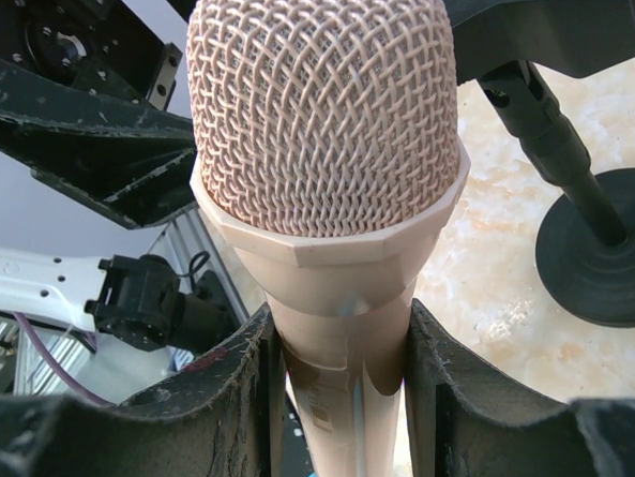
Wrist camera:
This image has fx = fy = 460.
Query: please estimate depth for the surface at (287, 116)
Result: 2.7 inches.
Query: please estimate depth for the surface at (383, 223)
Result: 3.0 inches.
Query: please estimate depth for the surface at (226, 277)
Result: 24.8 inches.
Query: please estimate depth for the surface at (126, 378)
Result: 28.0 inches.
